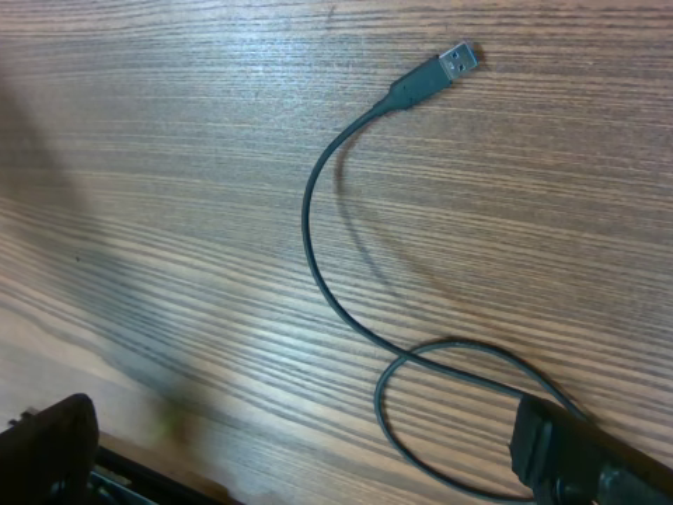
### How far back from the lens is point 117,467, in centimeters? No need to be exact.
40 centimeters.

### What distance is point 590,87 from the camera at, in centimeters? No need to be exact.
19 centimeters.

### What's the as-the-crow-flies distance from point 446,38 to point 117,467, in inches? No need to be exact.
17 inches.

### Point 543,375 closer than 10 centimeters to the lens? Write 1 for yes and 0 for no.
0

